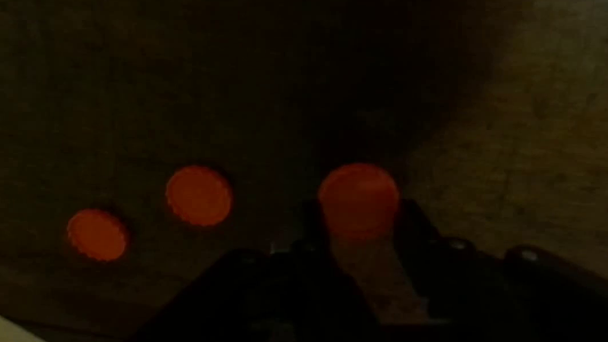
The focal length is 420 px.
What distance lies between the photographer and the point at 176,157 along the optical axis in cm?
19.2

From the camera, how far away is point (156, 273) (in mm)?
231

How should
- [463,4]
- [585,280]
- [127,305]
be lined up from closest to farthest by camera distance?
[585,280] → [463,4] → [127,305]

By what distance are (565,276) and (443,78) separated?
3.10 inches

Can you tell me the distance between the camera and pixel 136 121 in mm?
185

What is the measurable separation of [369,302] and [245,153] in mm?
103

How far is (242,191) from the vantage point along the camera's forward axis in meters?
0.197

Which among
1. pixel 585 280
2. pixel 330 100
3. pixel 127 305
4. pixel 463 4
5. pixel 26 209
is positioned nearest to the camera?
pixel 585 280

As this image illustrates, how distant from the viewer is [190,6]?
15.6 centimetres

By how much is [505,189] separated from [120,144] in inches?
6.73

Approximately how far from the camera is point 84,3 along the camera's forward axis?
0.160 m

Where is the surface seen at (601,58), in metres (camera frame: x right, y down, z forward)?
(0.101, -0.038, 0.149)

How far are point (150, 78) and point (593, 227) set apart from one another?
0.197m

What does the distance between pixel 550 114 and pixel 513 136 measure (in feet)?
0.048

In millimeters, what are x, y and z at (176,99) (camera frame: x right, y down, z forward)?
(-54, -30, 177)

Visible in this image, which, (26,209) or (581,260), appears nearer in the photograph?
(581,260)

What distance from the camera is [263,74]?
16.7cm

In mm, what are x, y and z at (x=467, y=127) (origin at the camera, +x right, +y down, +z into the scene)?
(64, -17, 168)

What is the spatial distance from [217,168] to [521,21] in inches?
5.20

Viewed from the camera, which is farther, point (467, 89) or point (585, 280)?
point (467, 89)

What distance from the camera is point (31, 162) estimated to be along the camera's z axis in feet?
0.670

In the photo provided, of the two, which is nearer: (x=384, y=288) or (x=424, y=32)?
(x=424, y=32)

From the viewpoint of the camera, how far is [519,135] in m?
0.167
